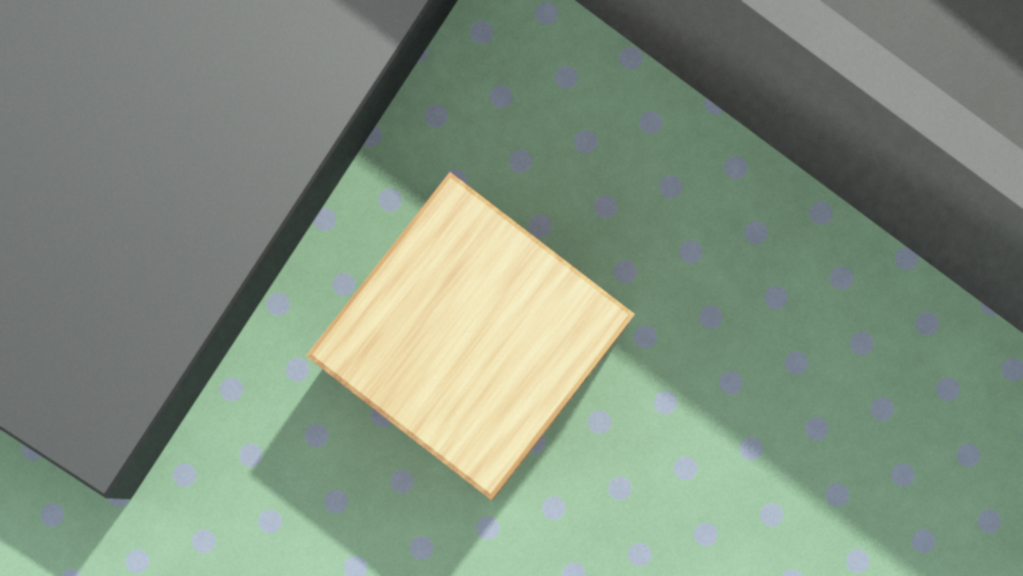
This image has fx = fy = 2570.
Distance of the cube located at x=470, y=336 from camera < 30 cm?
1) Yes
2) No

2

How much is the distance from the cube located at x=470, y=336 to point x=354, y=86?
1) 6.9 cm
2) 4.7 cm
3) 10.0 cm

1

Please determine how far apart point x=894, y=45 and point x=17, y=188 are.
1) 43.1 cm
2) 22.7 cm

2

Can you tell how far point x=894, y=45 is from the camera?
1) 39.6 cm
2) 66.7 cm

2

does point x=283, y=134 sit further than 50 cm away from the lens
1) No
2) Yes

2

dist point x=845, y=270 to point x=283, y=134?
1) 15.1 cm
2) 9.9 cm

1

